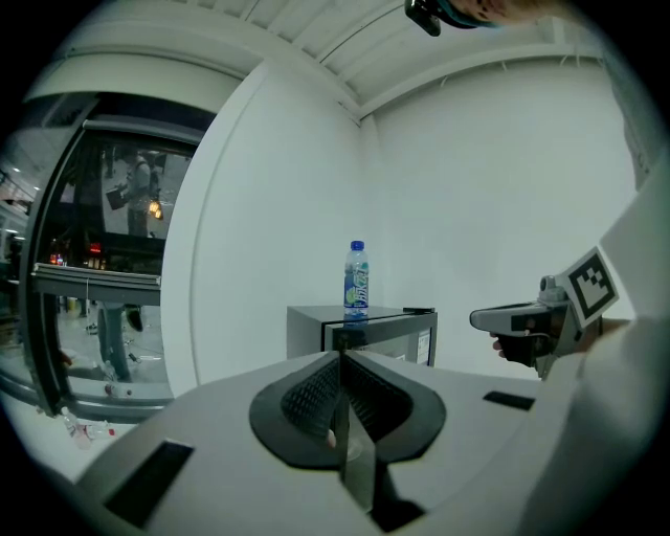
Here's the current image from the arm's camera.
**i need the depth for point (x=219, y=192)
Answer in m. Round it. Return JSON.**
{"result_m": 0.47}

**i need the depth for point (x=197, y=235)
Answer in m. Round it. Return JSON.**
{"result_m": 0.42}

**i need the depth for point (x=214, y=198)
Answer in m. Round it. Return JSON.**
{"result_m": 0.46}

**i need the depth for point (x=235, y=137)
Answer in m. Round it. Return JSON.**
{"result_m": 0.50}

